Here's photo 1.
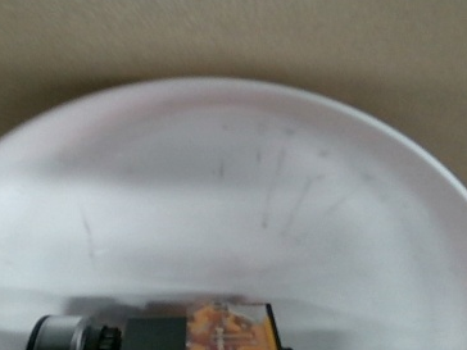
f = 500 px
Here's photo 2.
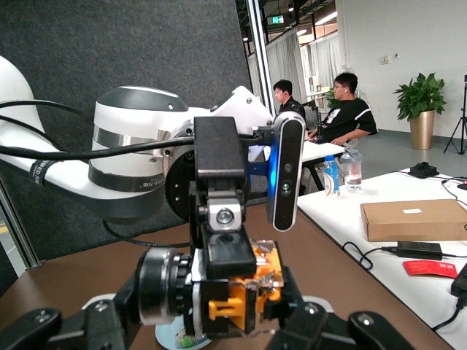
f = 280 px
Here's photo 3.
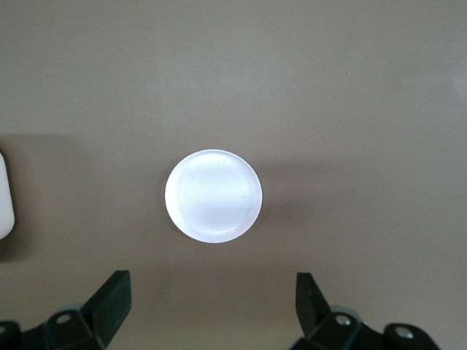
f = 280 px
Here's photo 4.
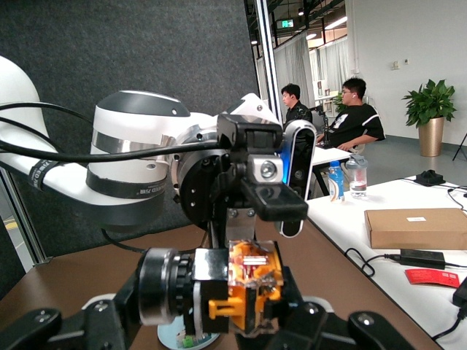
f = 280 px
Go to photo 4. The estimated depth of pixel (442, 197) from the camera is 45.9 in.
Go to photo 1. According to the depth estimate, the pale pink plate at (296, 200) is 5.6 in from the camera.
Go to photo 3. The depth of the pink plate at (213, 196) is 21.7 in.
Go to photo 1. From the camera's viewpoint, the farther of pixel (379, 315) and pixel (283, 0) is pixel (379, 315).
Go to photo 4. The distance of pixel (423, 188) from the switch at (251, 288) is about 57.3 in.
